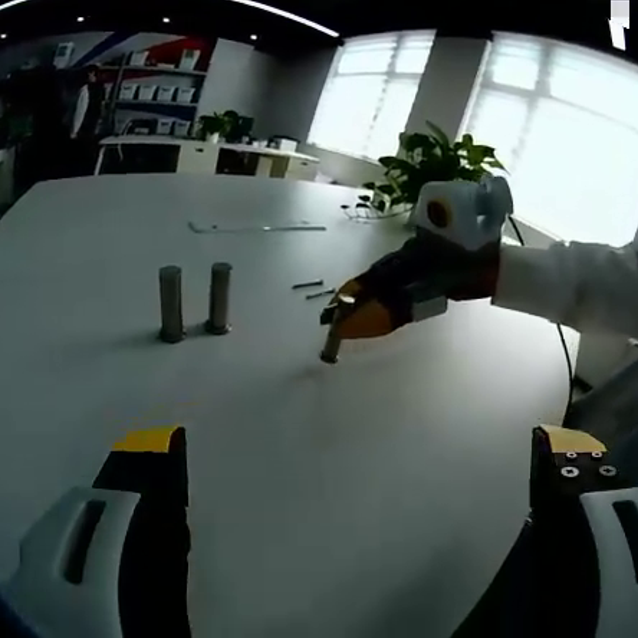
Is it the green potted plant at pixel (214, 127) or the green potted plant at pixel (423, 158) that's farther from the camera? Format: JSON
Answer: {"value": "green potted plant at pixel (214, 127)"}
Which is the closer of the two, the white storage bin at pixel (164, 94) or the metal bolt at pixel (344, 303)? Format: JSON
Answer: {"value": "metal bolt"}
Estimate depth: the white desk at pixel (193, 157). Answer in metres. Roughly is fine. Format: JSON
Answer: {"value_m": 2.30}
